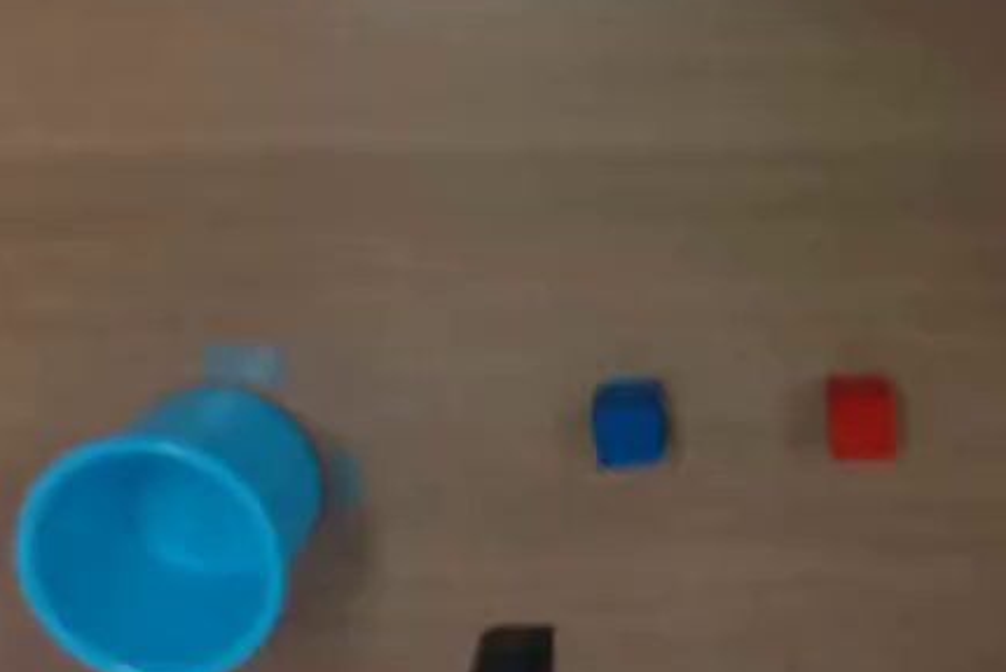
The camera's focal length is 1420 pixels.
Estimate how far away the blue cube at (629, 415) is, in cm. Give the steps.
True size ≈ 3.5 cm
Opposite edges: (626, 377), (633, 464)
Size in pixels = sqrt((633 - 626)^2 + (464 - 377)^2) = 87 px
Distance = focal length * true size / size in pixels = 1420 * 3.5 / 87 = 57.1 cm
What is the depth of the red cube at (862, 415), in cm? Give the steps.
True size ≈ 3.3 cm
Opposite edges: (862, 375), (862, 460)
Size in pixels = 460 - 375 = 85 px
Distance = focal length * true size / size in pixels = 1420 * 3.3 / 85 = 55.1 cm
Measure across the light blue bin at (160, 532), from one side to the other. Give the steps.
True size ≈ 9.3 cm
Opposite edges: (121, 433), (243, 658)
Size in pixels = sqrt((243 - 121)^2 + (658 - 433)^2) = 256 px
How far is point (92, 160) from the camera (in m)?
0.565
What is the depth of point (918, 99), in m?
0.539
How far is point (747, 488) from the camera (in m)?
0.579
